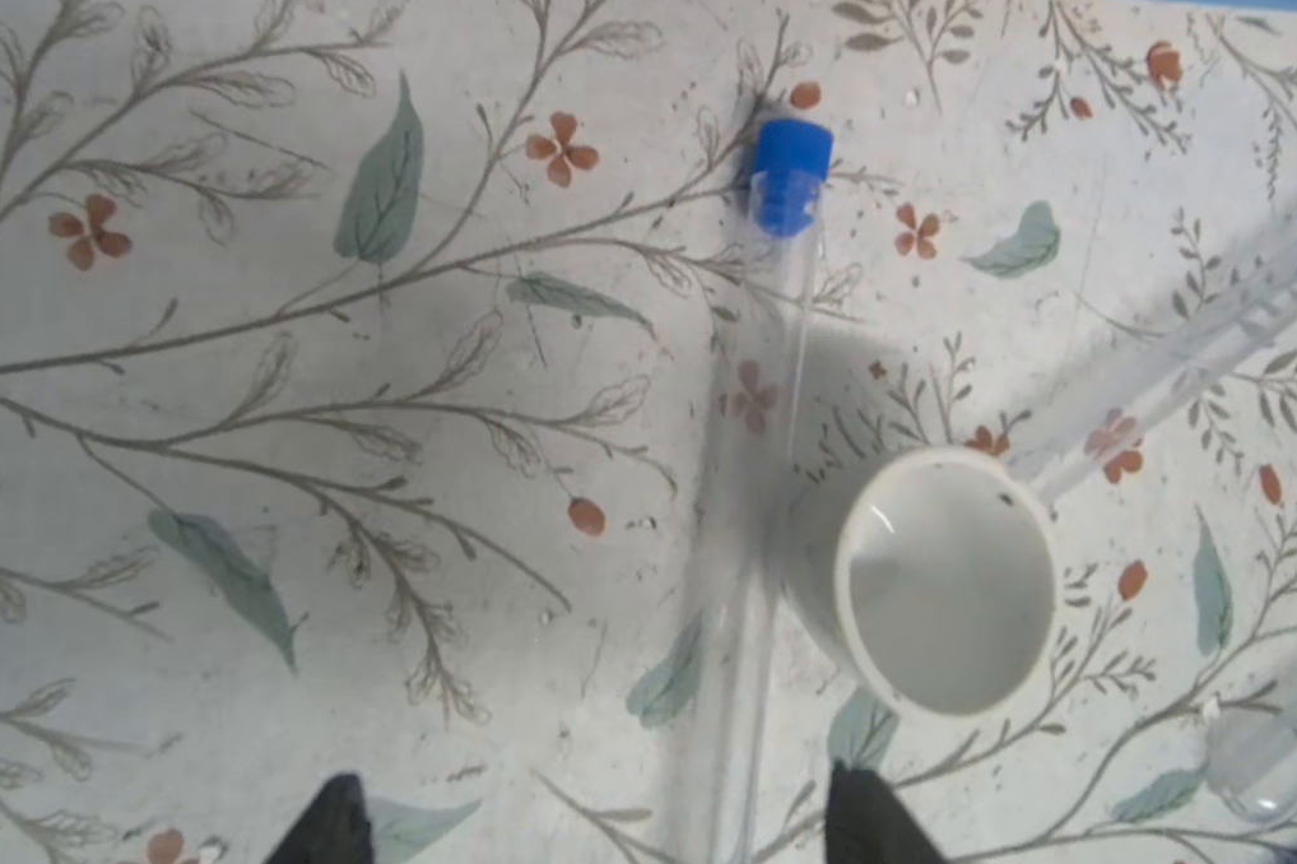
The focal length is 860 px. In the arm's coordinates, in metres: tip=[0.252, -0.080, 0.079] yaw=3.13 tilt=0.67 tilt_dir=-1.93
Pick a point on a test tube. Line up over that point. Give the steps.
Test tube: pixel (1279, 748)
Where the gripper would land: (493, 684)
Error right in the image ≈ 0.184 m
Error up in the image ≈ -0.025 m
Image right, in the arm's axes = (cos(yaw), sin(yaw)) = (cos(3.13), sin(3.13)) = (-1.000, 0.012)
Image up, in the arm's axes = (-sin(yaw), cos(yaw)) = (-0.012, -1.000)
Move = error right × image right + error up × image up = 0.184 × (-1.000, 0.012) + (-0.025) × (-0.012, -1.000) = (-0.184, 0.027) m
Goal = tip + move = (0.252, -0.080) + (-0.184, 0.027) = (0.068, -0.053) m
Length of the move = √((-0.184)² + 0.027²) = 0.186 m
Lined up to begin with (within 0.02 m)? 0.186 ≥ 0.02, so no
